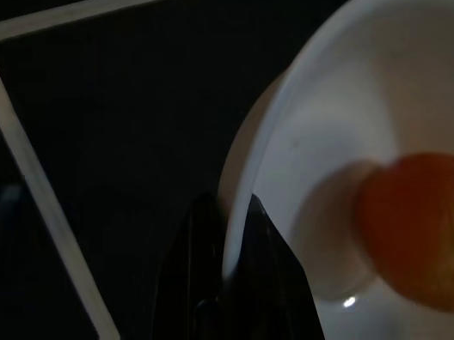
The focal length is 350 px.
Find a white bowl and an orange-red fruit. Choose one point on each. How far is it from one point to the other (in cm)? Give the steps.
White bowl: pixel (372, 93), depth ≈ 13.6 cm
Orange-red fruit: pixel (410, 203), depth ≈ 12.5 cm
Offset across the image ≈ 4.2 cm
Depth offset = 13.6 - 12.5 = 1.1 cm
Distance = √(offset across the image² + depth offset²) = √(4.2² + 1.1²) = 4.3 cm
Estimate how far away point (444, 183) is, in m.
0.124
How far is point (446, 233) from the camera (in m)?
0.114
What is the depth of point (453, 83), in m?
0.133
